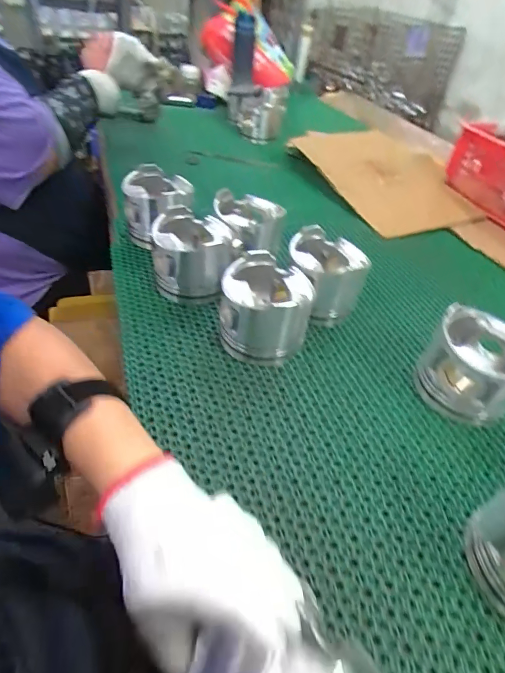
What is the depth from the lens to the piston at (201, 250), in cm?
57.4
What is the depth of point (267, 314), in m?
0.46
